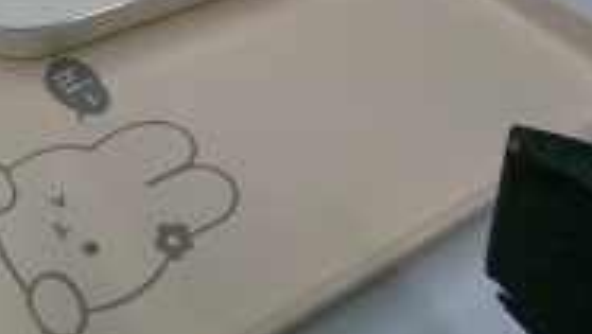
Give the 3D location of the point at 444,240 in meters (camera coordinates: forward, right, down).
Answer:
(0.220, 0.042, 0.021)

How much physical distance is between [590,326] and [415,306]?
0.113 meters

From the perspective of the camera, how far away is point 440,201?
22.8 centimetres

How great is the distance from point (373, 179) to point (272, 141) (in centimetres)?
3.4

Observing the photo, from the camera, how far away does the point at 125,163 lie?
21.4cm

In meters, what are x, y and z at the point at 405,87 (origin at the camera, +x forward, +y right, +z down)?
(0.260, 0.038, -0.029)

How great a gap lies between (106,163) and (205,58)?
62mm

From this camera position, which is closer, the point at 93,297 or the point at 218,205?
the point at 93,297

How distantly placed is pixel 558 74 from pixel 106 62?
0.167 m

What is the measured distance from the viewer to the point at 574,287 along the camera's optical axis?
0.094 m

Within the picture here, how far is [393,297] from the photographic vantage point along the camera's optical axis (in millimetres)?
204

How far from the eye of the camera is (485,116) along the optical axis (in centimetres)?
25.7

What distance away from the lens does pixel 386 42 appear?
276 mm

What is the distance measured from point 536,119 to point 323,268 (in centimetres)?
10.4

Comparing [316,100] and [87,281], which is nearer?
[87,281]

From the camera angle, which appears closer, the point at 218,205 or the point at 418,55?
the point at 218,205

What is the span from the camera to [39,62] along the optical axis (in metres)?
0.237

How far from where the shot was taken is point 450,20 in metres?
0.291

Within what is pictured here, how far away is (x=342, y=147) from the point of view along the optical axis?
235 millimetres

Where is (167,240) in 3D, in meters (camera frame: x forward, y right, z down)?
(0.199, -0.037, 0.021)

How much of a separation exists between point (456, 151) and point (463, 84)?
0.035 meters

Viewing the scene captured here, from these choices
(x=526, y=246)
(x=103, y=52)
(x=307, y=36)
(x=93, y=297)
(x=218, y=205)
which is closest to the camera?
(x=526, y=246)

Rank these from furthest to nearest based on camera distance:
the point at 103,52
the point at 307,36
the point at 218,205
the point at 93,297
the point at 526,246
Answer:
the point at 307,36, the point at 103,52, the point at 218,205, the point at 93,297, the point at 526,246
